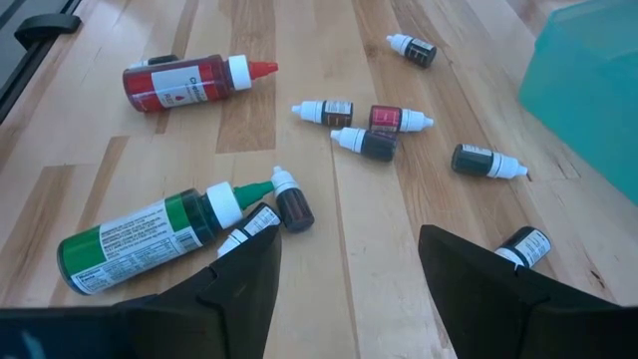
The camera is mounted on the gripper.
Looking down the gripper's axis, the fingertips are behind the green-labelled bottle at <112, 252> by 5.2 centimetres.
To grasp the green-labelled bottle at <112, 252>, the jaws have to slide left.
The forward distance from the fingertips along the gripper's pointing direction to the red bottle at <164, 85> is 16.9 centimetres.
In tool coordinates, the vertical delta from the gripper's pointing axis to the red bottle at <164, 85> is 3.7 centimetres up.
